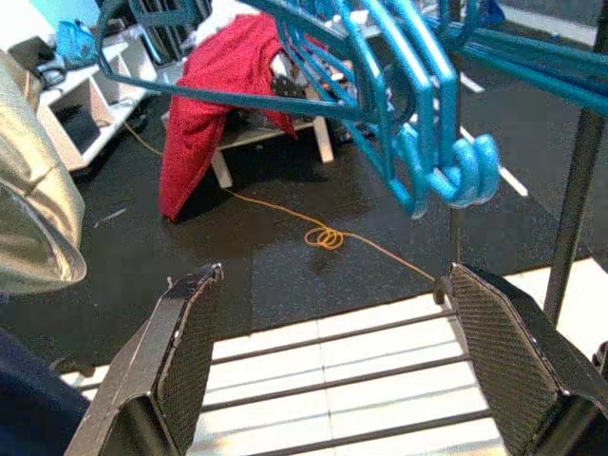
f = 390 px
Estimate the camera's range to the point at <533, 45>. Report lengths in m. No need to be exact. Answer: About 0.14 m.
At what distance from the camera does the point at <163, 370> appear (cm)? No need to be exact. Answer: About 7 cm.
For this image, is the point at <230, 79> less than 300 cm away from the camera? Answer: Yes.
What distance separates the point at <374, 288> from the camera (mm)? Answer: About 1038 mm.
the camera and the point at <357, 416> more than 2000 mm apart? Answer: No.
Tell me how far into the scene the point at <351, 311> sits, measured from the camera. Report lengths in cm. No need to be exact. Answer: About 101 cm.
